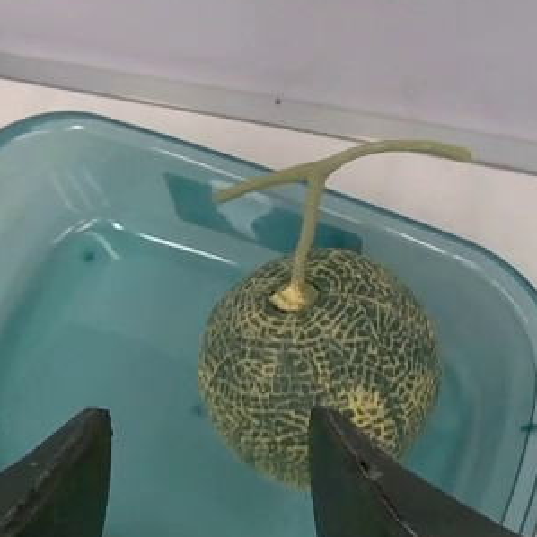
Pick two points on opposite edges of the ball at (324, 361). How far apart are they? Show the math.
Physical span ~ 10.6 cm
Opposite edges: (204, 400), (433, 327)
Apparent span = sqrt((433 - 204)**2 + (400 - 327)**2) = 240 px
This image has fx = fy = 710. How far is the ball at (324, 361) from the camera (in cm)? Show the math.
Distance from the camera = focal length * physical span / apparent span = 710 * 10.6 / 240 = 31.4 cm
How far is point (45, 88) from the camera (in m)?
0.537
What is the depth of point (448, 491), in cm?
38.7
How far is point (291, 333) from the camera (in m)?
0.292
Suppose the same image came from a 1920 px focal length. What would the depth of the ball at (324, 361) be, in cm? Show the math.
Distance from the camera = focal length * physical span / apparent span = 1920 * 10.6 / 240 = 84.8 cm
